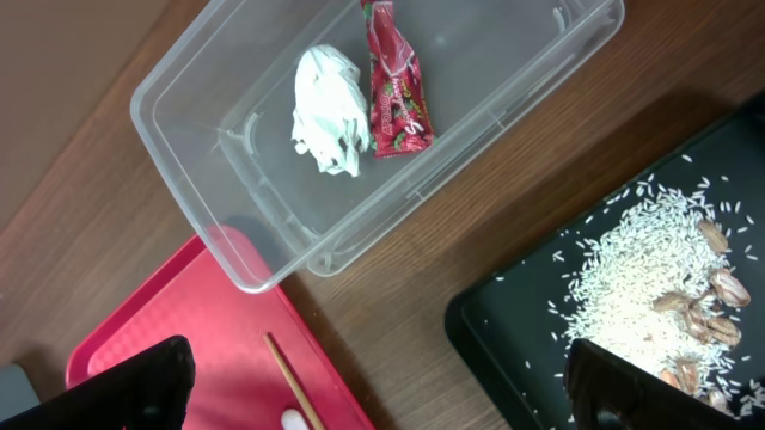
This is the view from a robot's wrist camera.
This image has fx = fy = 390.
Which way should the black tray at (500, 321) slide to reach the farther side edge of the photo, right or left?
left
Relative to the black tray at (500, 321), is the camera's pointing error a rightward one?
no
